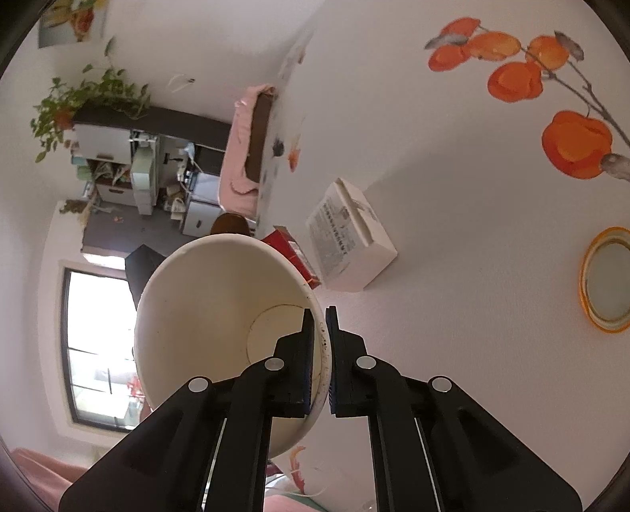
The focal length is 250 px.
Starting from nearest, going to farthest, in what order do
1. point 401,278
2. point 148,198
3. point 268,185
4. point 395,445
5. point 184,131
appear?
point 395,445 → point 401,278 → point 268,185 → point 184,131 → point 148,198

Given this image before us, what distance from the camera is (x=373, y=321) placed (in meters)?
0.221

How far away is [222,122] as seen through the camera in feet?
3.524

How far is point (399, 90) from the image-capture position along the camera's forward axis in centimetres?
22.4

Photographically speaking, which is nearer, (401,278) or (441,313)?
(441,313)

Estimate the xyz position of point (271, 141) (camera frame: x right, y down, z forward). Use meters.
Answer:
(-0.112, -0.292, 0.573)

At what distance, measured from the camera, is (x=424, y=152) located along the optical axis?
194 millimetres

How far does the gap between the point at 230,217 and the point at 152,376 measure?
0.587 m

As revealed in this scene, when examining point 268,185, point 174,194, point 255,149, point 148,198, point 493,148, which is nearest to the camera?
point 493,148

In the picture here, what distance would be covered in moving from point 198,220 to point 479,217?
162.2 cm

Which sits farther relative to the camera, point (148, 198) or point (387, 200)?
point (148, 198)

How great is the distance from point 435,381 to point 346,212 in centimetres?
16.6

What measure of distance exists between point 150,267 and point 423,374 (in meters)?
0.269

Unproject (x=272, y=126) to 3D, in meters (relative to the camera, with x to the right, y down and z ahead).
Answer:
(-0.117, -0.353, 0.597)

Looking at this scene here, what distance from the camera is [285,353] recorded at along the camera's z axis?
8.3cm

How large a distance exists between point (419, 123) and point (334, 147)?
0.473 ft

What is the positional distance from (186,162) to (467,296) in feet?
4.310

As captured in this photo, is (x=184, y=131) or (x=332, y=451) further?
(x=184, y=131)

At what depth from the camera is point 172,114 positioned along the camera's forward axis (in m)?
0.918

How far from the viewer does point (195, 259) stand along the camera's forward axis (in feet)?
0.373

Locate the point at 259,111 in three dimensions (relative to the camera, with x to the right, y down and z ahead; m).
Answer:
(-0.189, -0.487, 0.710)

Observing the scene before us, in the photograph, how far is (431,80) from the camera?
0.186 metres

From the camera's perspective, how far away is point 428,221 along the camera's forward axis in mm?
186
